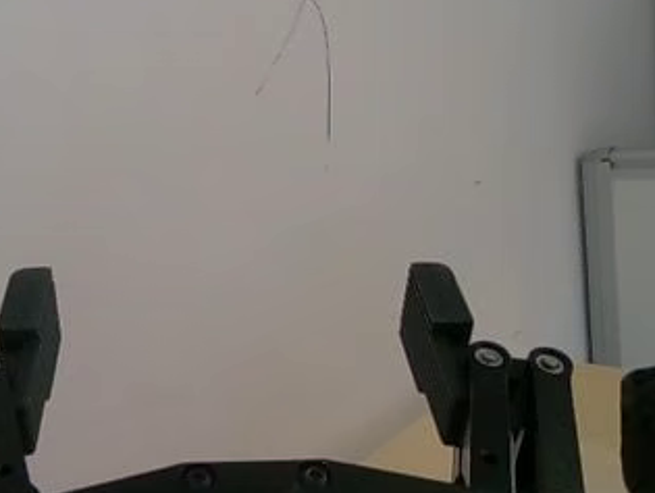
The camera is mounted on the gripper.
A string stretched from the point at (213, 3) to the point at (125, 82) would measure 8.9 cm.
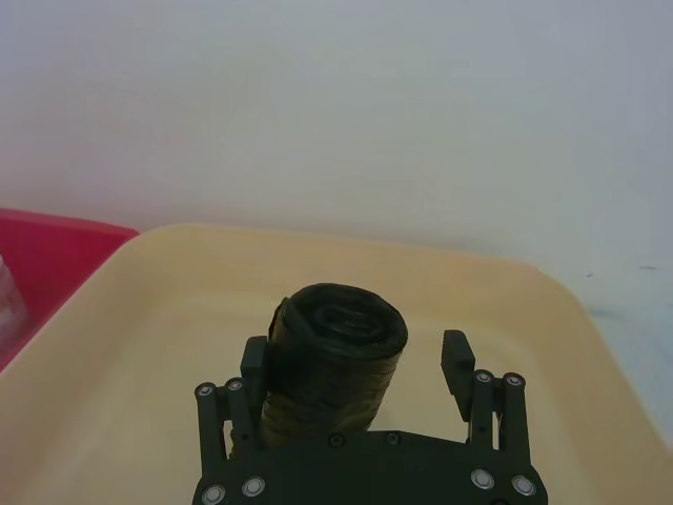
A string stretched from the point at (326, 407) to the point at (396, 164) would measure 21.3 cm.
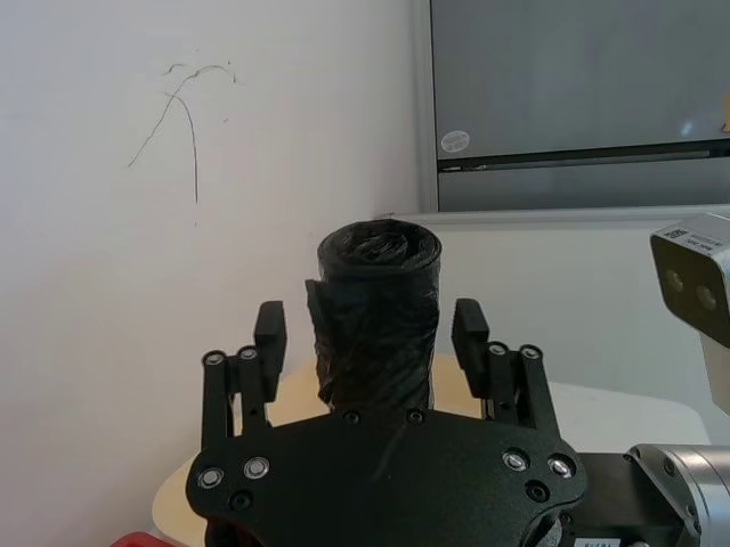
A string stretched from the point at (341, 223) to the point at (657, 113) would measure 69.4 cm.
